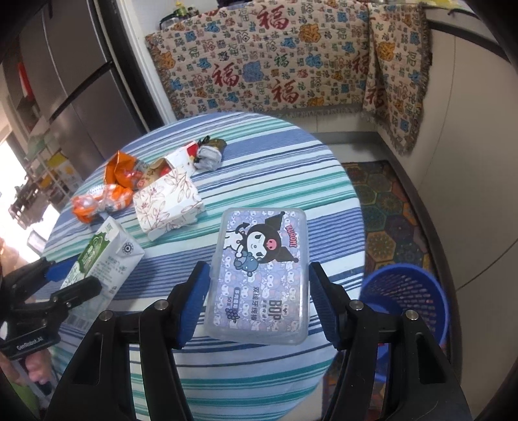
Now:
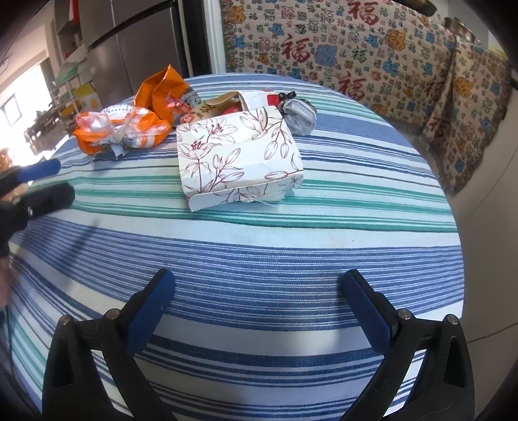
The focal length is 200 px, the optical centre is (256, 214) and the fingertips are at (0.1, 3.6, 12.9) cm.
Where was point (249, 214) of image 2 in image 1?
[182, 234]
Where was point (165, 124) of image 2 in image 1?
[129, 190]
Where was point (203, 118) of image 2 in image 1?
[148, 183]
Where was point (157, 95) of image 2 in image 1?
[117, 173]
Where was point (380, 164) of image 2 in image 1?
[274, 169]
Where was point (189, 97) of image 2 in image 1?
[139, 166]
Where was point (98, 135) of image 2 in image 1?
[90, 209]
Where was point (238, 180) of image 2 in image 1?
[167, 218]
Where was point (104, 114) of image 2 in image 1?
[89, 196]
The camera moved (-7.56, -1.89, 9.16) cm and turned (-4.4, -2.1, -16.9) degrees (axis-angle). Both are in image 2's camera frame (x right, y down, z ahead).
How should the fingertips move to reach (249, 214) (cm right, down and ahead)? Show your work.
Match in image 1: (182, 234)
Lens distortion: too large to triangulate
Depth ≈ 14.1 cm
Right of the camera = (x − centre x) × depth ÷ focal length = (249 − 256) × 14.1 ÷ 200 = -0.5 cm
Down from the camera = (y − centre y) × depth ÷ focal length = (214 − 214) × 14.1 ÷ 200 = 0.0 cm
From the fingertips = (right, down, depth) − fingertips = (-0.5, 0.0, 14.1) − (0.1, 3.6, 12.9) = (-0.6, -3.6, 1.2) cm
Between the fingers? no
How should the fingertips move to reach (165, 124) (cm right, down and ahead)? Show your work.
Match in image 1: (129, 190)
Lens distortion: large, but it mostly cancels out here
With the camera's turn undone = (129, 190) rotated by (4.4, 2.1, 16.9) degrees = (151, 140)
Parallax in y = 140 − 124 = 16 px
Pixels from centre = 140 − 214 = -74 px
Depth = (focal length × move down − pixels from centre × move ahead) ÷ parallax = (200 × (-1.89) − (-74) × 9.16) ÷ 16 = (-378 − (-677.84)) ÷ 16 = 299.84 ÷ 16 = 18.7 cm
Right of the camera ≈ -9.9 cm
Down from the camera ≈ -9.8 cm
From the fingertips = (right, down, depth) − fingertips = (-9.9, -9.8, 18.7) − (0.1, 3.6, 12.9) = (-10.0, -13.4, 5.8) cm
Between the fingers? no
